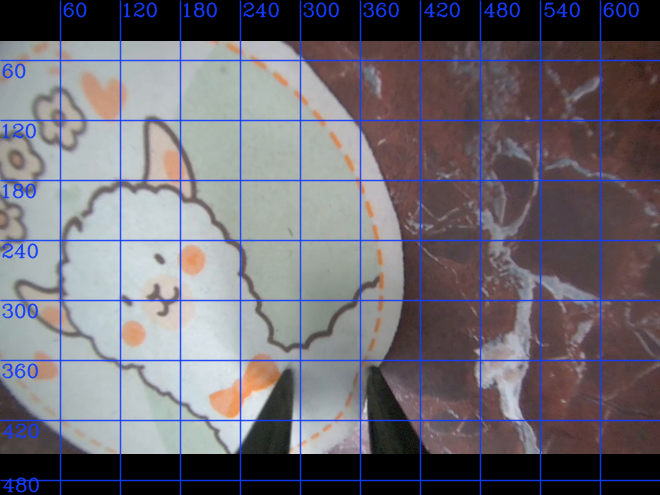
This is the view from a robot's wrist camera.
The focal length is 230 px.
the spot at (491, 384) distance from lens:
4 in.
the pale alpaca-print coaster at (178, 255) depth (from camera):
3 in.
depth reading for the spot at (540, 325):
3 in.
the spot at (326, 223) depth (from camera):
3 in.
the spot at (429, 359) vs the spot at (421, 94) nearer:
The spot at (421, 94).
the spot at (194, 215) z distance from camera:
3 in.
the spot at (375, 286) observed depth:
3 in.
